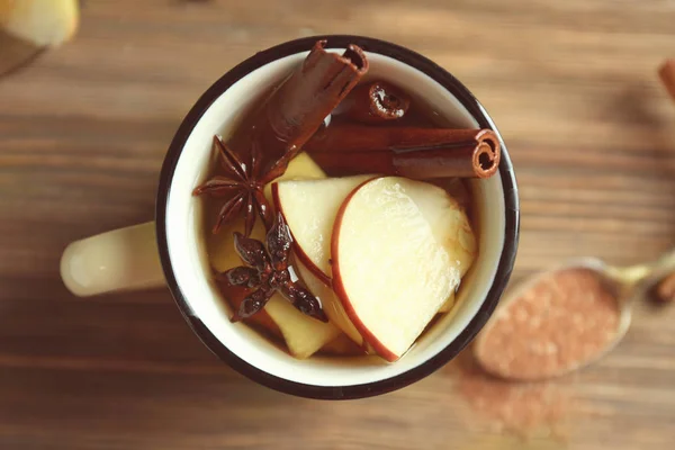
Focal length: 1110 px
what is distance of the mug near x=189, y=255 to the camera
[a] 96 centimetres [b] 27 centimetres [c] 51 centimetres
b
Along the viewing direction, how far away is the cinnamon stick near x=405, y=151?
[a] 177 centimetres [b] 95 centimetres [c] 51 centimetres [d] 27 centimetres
d
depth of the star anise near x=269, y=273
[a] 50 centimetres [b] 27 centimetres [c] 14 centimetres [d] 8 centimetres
b
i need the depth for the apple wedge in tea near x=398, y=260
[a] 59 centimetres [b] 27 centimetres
b
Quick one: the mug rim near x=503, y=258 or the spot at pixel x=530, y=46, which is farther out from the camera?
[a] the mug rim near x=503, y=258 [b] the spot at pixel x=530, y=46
b
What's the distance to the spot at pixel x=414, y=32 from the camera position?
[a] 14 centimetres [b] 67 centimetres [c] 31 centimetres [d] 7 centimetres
c
